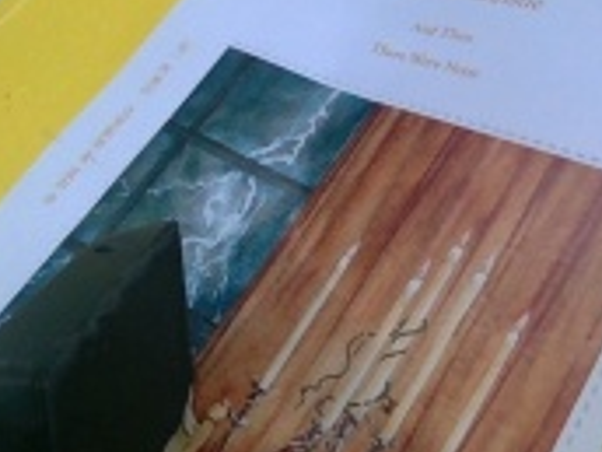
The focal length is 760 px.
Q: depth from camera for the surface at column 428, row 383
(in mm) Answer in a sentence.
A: The surface at column 428, row 383 sits 92mm from the camera.
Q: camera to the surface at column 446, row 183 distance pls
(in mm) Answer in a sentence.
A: In camera coordinates, the surface at column 446, row 183 has a depth of 105mm.
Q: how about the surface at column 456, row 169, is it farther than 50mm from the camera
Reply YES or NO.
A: YES
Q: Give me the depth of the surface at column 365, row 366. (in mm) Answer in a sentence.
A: From the look of it, the surface at column 365, row 366 is 97mm from the camera.
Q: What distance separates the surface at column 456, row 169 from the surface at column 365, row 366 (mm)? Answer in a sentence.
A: Between the surface at column 456, row 169 and the surface at column 365, row 366, the distance is 30mm.
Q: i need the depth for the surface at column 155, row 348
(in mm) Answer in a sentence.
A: The distance between the camera and the surface at column 155, row 348 comes out to 83mm.
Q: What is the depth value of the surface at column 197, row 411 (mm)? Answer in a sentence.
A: The distance from the camera to the surface at column 197, row 411 is 89mm.
